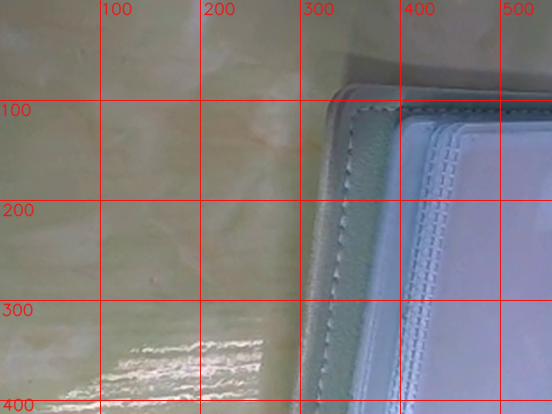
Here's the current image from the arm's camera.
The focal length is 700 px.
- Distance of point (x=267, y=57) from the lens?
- Around 10.7 cm.
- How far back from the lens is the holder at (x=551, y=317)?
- The depth is 14.0 cm.
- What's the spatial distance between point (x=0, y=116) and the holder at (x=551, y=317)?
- About 10.9 cm.
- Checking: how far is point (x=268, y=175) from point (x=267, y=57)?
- approx 1.8 cm
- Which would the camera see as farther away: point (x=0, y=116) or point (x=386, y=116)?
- Looks like point (x=386, y=116).
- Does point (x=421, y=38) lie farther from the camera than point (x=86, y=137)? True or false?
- true
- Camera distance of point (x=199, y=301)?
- It's about 11.1 cm away.
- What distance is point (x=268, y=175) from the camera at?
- I'd say 11.2 cm.
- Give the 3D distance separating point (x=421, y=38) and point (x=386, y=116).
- It comes to 1.7 cm.
